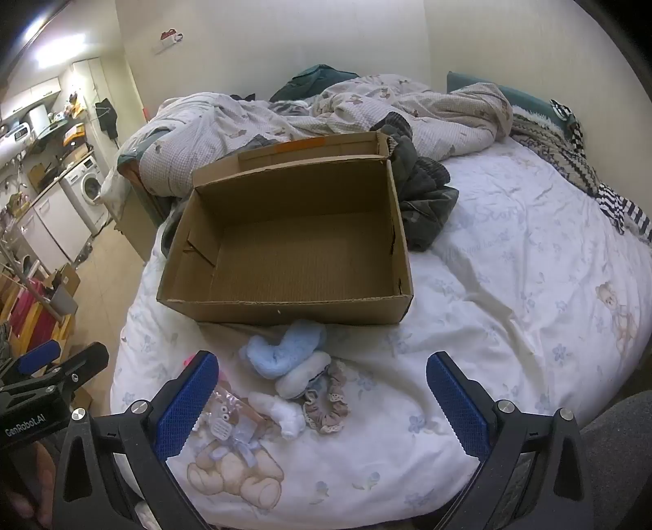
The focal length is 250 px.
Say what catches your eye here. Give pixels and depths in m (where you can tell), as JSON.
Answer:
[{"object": "white-blue scrunchie", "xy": [304, 375], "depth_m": 0.223}, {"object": "light blue fluffy scrunchie", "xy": [281, 347], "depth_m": 0.236}, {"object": "clear packet", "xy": [226, 416]}, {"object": "brown lace scrunchie", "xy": [328, 404]}, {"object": "empty open cardboard box", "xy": [285, 245], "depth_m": 0.372}]

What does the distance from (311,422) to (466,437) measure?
192 millimetres

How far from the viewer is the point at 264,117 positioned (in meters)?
0.76

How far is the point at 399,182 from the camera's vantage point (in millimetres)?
351

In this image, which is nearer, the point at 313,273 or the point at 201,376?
the point at 201,376

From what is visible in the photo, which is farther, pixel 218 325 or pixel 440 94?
pixel 440 94

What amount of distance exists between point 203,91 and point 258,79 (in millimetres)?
388

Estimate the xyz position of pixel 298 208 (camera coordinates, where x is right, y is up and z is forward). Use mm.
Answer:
(-39, 114, 370)

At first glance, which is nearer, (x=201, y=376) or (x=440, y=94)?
(x=201, y=376)

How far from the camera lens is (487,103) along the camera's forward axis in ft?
1.78

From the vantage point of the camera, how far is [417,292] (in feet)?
1.03

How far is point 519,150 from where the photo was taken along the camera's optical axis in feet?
1.99

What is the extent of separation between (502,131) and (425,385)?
92.1 cm

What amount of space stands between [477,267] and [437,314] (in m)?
0.11

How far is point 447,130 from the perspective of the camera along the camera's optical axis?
0.56 metres

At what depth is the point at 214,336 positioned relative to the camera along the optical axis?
0.31 metres

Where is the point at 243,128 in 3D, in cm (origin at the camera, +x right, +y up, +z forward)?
(-23.3, 44.4, 59.5)

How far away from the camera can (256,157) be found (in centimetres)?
45.5
